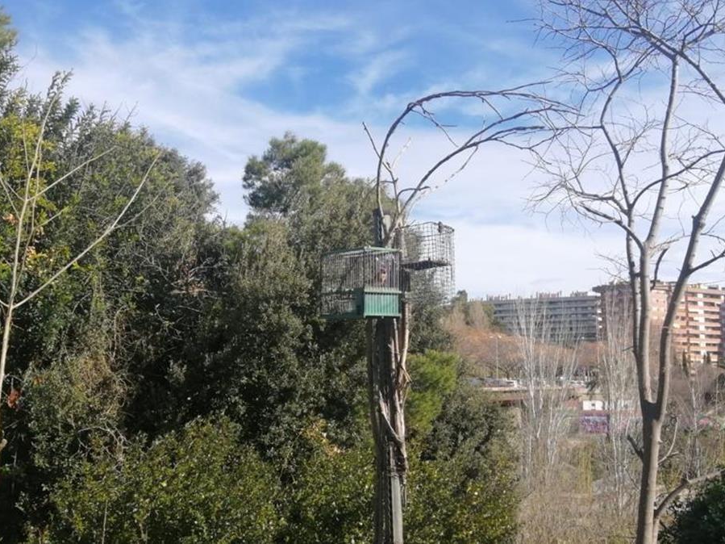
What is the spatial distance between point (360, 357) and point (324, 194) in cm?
390

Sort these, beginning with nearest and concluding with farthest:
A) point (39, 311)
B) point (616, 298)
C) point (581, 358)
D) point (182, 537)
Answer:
point (182, 537), point (39, 311), point (616, 298), point (581, 358)

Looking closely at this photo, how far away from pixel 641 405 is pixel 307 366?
5.40m

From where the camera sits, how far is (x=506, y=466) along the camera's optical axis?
8.57 metres

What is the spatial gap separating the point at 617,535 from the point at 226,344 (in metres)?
4.23

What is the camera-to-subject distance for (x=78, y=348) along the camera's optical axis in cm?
780

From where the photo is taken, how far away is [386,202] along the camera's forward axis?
337 inches

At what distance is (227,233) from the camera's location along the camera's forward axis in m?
9.65

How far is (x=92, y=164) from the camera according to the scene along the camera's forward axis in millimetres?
8316

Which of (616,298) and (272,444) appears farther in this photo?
(616,298)

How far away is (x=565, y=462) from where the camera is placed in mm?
11317

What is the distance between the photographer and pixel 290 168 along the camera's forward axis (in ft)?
59.3

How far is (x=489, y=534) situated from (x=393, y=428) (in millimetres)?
2407

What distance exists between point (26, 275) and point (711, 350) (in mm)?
26194

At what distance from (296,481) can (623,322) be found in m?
9.61

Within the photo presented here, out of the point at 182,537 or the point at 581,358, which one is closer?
the point at 182,537

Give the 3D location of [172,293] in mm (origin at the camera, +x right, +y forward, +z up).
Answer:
(-2063, 8752, -232)

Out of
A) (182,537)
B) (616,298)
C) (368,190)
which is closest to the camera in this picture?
(182,537)

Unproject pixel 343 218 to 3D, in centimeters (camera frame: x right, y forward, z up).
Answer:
(-22, 915, 61)

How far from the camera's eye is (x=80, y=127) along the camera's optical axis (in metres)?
8.71

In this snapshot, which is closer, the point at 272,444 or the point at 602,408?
the point at 272,444

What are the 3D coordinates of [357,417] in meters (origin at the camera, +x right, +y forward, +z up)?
(-0.05, 8.51, -1.55)

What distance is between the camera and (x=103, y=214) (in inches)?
315
